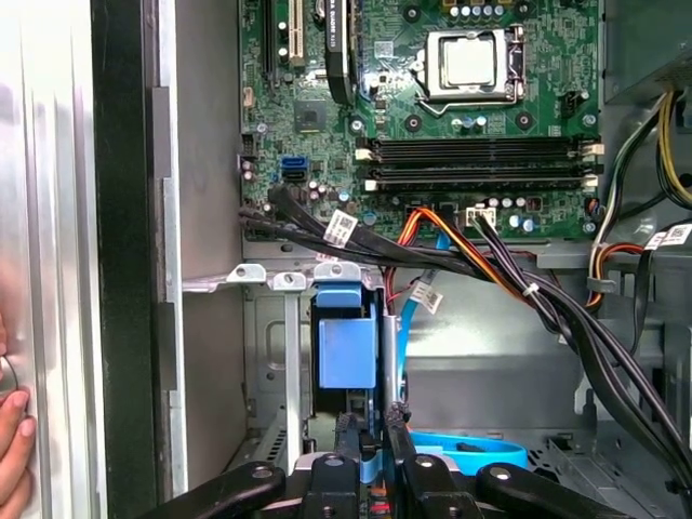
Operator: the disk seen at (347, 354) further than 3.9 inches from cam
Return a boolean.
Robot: true
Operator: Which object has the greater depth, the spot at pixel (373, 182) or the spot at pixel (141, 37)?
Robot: the spot at pixel (373, 182)
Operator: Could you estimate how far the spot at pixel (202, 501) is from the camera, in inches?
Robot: about 3.7 inches
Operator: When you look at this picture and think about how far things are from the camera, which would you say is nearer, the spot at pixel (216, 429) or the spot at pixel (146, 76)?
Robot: the spot at pixel (146, 76)
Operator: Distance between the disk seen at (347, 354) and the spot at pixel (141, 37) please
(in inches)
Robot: about 5.2 inches
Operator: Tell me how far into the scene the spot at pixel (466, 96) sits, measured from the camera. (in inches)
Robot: about 11.3 inches
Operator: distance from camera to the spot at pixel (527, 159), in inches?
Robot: about 11.1 inches
